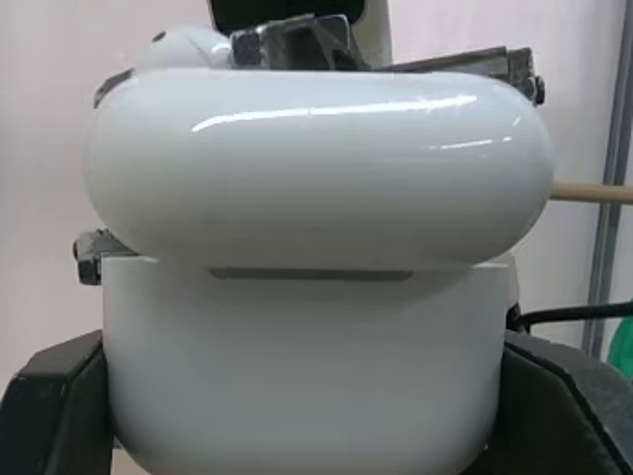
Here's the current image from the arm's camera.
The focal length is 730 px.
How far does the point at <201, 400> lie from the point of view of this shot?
~3.3 inches

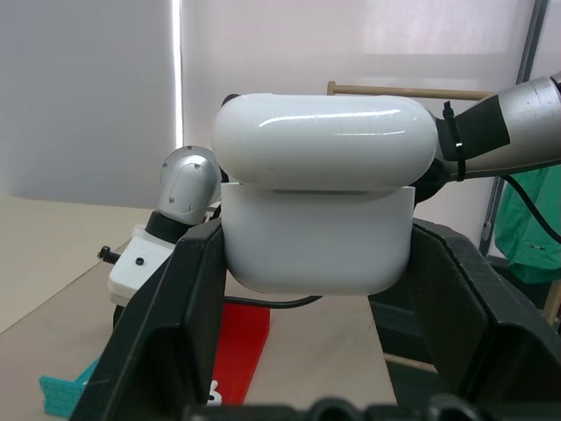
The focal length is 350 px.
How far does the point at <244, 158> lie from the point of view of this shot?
~2.9 inches

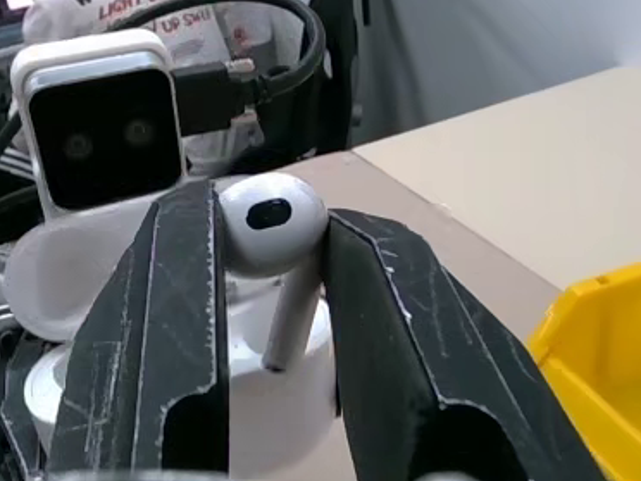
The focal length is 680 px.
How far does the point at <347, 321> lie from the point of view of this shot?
~3.4 inches

